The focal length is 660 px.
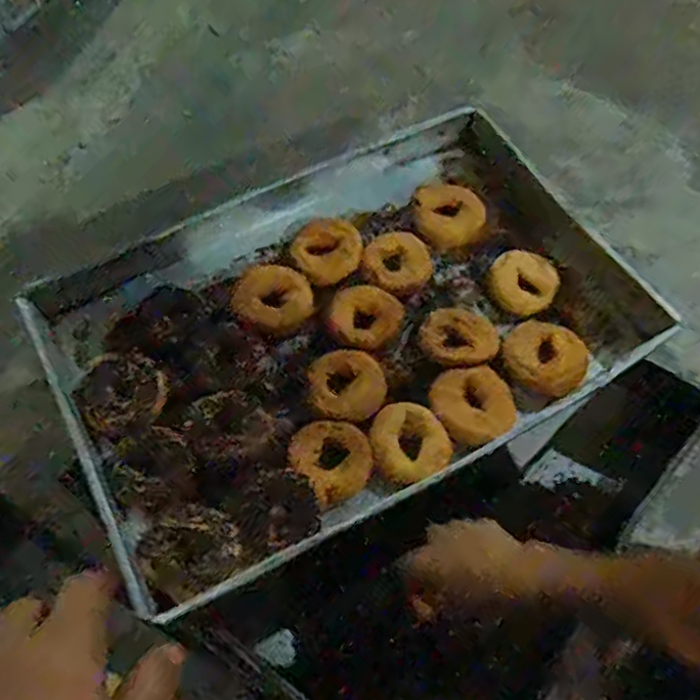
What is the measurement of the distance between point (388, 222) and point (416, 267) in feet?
0.23

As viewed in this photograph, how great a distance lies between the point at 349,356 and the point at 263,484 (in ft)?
0.56

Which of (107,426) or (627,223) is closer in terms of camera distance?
(107,426)

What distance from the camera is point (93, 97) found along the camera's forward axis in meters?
1.02

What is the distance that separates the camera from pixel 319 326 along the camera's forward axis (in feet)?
2.46

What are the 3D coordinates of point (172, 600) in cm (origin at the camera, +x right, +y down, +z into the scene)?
(-16.0, 22.5, 59.1)

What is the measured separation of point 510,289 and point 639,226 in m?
0.36

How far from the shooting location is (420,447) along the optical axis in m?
0.68

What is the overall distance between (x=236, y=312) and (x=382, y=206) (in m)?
0.23

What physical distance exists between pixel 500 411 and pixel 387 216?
0.28 metres

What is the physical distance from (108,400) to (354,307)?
0.938 ft

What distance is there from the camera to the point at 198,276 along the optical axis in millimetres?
785

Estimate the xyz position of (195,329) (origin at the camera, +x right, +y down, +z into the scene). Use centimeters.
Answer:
(-17.5, -2.4, 74.5)

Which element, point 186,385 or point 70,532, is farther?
point 186,385

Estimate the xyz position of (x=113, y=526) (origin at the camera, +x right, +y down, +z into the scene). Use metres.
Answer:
(-0.223, 0.166, 0.619)

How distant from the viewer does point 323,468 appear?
67.1 centimetres

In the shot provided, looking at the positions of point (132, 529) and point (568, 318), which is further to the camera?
point (568, 318)

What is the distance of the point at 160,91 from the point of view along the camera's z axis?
3.502 ft

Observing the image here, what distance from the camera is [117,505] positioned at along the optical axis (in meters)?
0.63

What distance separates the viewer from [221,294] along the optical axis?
773 mm

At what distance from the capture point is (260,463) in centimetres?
66.7

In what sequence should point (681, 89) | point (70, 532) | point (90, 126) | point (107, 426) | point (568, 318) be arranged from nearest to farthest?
1. point (70, 532)
2. point (107, 426)
3. point (568, 318)
4. point (681, 89)
5. point (90, 126)

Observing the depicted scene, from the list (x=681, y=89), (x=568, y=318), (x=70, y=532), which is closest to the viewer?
(x=70, y=532)
